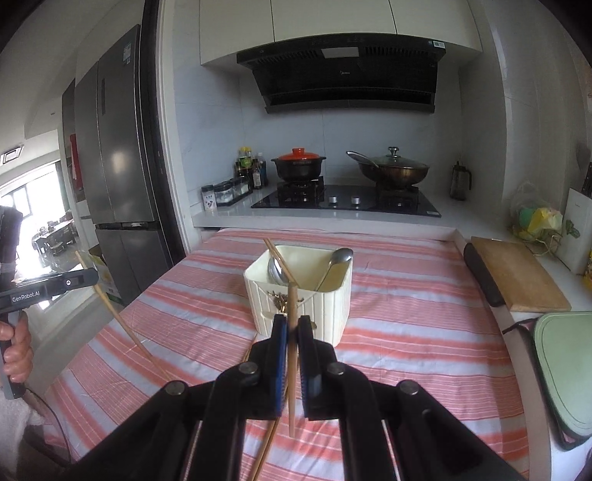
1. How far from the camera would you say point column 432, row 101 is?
0.864 metres.
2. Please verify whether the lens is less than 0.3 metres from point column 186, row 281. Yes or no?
No.
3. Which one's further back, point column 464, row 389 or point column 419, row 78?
Point column 419, row 78.
